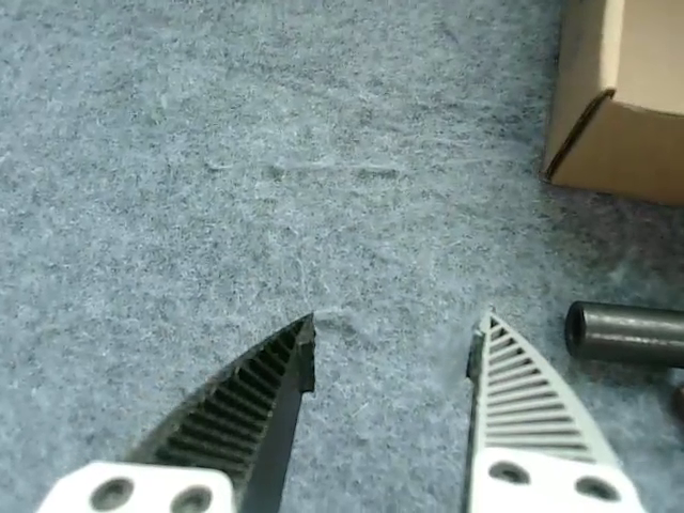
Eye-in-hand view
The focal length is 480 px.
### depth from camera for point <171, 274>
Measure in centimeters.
Close to 18.1 cm.

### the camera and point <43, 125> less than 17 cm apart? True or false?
false

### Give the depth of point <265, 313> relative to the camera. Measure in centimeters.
About 17.2 cm.

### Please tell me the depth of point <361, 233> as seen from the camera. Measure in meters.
Its depth is about 0.178 m.

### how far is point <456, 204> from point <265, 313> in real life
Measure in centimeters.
Somewhere around 8.0 cm.

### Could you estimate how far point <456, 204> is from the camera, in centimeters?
17.8 cm.

